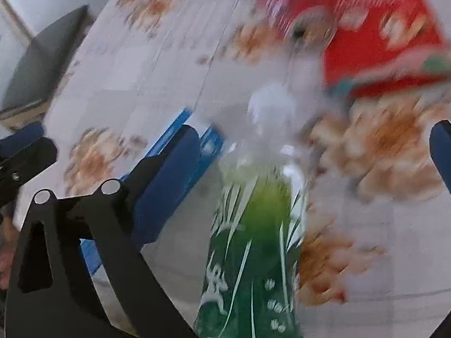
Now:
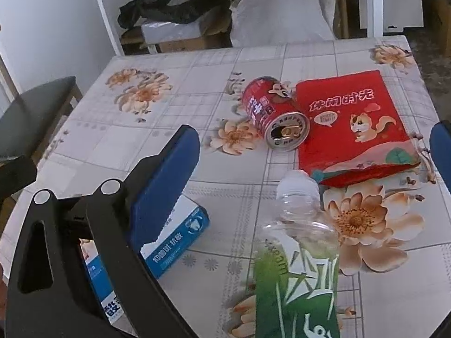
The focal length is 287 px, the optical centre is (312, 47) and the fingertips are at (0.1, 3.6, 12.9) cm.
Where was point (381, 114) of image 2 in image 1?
[414, 16]
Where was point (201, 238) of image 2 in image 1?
[214, 163]
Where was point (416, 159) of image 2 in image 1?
out of view
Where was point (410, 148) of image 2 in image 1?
[448, 56]
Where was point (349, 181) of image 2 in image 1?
[379, 91]
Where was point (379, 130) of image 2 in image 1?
[412, 34]
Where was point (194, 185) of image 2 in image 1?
[207, 103]
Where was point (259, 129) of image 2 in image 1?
[279, 31]
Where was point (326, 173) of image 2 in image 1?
[354, 82]
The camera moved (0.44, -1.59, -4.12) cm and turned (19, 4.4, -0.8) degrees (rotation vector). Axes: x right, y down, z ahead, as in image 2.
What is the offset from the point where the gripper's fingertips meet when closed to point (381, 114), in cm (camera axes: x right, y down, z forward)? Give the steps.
In image 1: (414, 16)
Lens distortion: too large to triangulate
Depth by eye ≈ 37.0 cm
Right of the camera ≈ 9.3 cm
Down from the camera ≈ 9.0 cm
Offset = (right, down, depth) - fingertips = (9.3, 9.0, 37.0) - (0.1, 3.6, 12.9) = (9.2, 5.4, 24.1) cm
Between the fingers? no
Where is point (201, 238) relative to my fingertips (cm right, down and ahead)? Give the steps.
In image 1: (214, 163)
Lens distortion: too large to triangulate
Depth by eye ≈ 22.8 cm
Right of the camera ≈ -11.3 cm
Down from the camera ≈ 19.5 cm
Offset = (right, down, depth) - fingertips = (-11.3, 19.5, 22.8) - (0.1, 3.6, 12.9) = (-11.4, 15.9, 9.9) cm
Between the fingers? no
